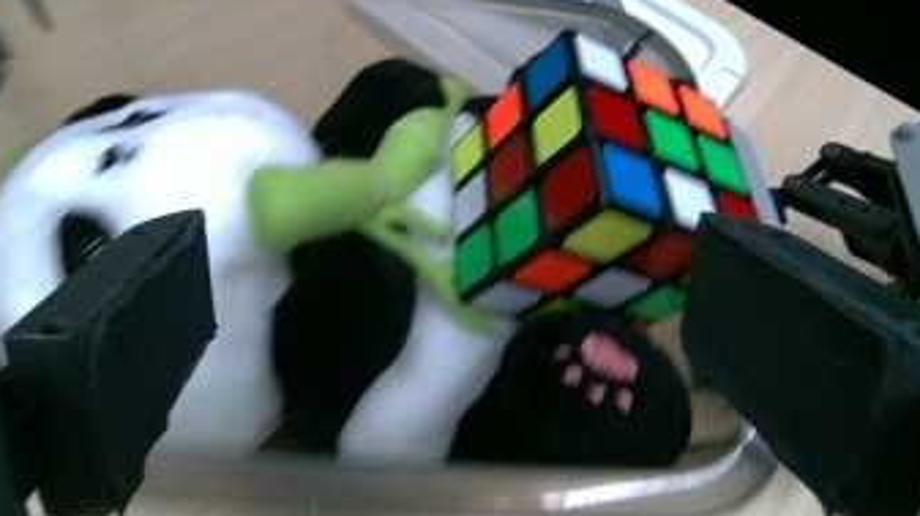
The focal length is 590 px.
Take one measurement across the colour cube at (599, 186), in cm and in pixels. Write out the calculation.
True span ≈ 8.1 cm
Opposite edges: (496, 309), (688, 82)
Span in pixels = √((688 − 496)² + (309 − 82)²) = 297 px
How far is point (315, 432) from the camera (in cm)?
17.1
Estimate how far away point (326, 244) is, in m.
0.16
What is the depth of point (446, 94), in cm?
21.0
